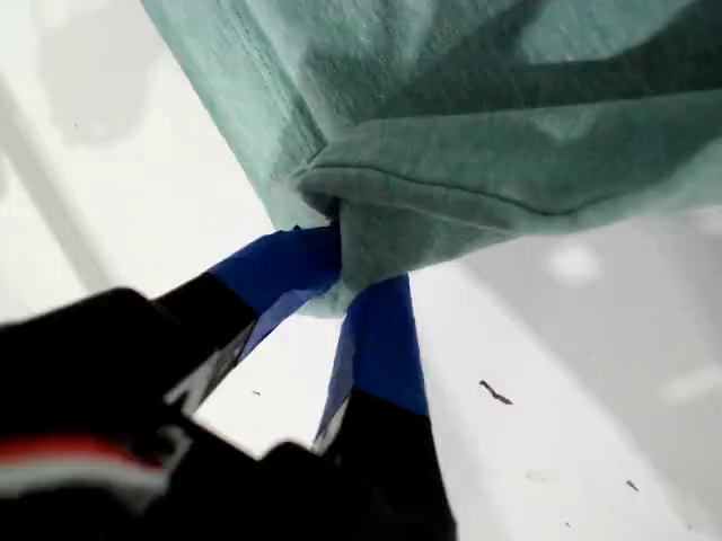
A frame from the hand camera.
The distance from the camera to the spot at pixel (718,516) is 6.4 inches.
